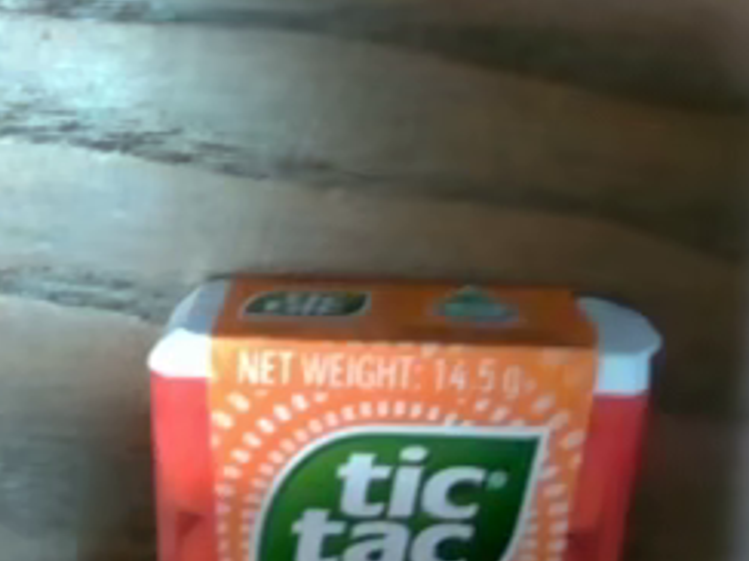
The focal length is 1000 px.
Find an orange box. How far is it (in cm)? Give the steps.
Position in the image: (403, 418)
Opposite edges: (161, 554), (618, 554)
Apparent size = 618 - 161 = 457 px
Actual size ≈ 3.7 cm
Distance = focal length × actual size / apparent size = 1000 × 3.7 / 457 = 8.1 cm
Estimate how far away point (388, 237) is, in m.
0.090
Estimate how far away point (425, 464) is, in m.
0.077
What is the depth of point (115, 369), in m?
0.093
